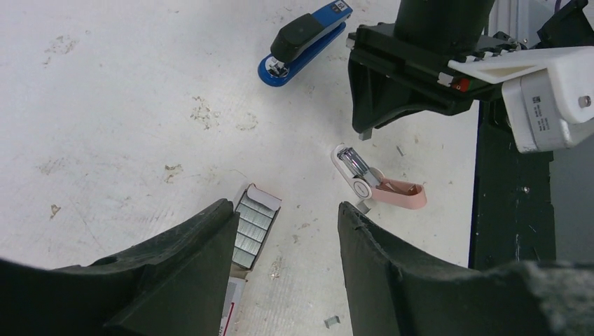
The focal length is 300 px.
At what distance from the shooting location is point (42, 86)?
0.888 ft

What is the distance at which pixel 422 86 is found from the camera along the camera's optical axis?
19.9cm

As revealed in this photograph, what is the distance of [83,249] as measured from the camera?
0.800 ft

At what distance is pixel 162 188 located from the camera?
0.277m

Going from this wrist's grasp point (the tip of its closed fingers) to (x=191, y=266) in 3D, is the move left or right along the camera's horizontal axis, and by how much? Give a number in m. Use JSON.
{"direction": "left", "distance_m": 0.025}

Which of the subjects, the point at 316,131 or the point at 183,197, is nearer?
the point at 183,197

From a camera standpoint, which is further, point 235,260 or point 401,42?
point 235,260

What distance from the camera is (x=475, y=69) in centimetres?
16.5

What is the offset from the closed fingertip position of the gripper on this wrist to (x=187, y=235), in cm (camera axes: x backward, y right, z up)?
(5.4, -2.9, -0.3)

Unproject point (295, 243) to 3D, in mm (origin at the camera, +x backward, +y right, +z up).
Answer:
(-302, 1, -71)

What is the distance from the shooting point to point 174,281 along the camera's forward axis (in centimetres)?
7.6

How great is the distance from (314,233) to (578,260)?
398mm

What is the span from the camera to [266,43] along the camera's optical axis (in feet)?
1.192

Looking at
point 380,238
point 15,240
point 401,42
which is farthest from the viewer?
point 15,240

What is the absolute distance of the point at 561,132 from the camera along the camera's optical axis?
14.5cm

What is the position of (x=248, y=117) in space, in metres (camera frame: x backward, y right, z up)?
(-0.326, -0.050, 0.059)

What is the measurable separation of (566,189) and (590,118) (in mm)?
421

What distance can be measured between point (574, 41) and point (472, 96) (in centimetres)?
31.7

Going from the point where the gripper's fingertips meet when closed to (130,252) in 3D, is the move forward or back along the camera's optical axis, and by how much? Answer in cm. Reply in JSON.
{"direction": "back", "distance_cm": 6.7}

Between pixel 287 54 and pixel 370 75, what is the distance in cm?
10.4

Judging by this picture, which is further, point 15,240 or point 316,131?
point 316,131

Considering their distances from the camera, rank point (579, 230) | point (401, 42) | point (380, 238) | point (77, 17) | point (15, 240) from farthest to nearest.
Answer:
point (579, 230) > point (77, 17) > point (15, 240) > point (401, 42) > point (380, 238)

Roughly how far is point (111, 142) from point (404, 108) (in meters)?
0.255

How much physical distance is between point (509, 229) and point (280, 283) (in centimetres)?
31.7

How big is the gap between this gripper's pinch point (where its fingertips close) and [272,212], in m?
0.150

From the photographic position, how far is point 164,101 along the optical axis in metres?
0.302

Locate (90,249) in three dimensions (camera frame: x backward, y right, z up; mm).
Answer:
(-246, -168, -64)
